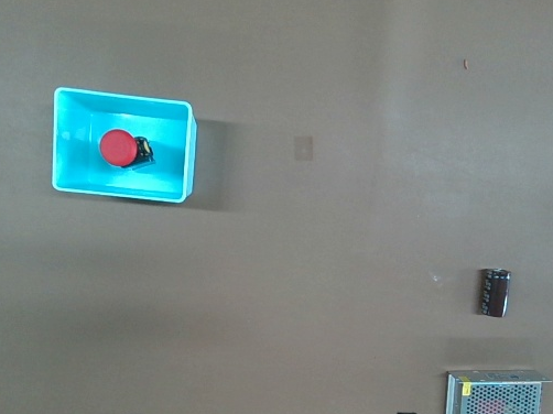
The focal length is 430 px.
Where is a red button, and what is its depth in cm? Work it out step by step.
Pixel: (118, 145)
Edges: (100, 147), (137, 147)
Apparent span = 137 − 100 = 37 px
Actual span ≈ 3.7 cm
Depth = focal length × actual span / apparent span = 430 × 3.7 / 37 = 43.0 cm
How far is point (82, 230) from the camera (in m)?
0.542
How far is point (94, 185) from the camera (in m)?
0.526
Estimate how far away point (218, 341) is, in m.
0.576
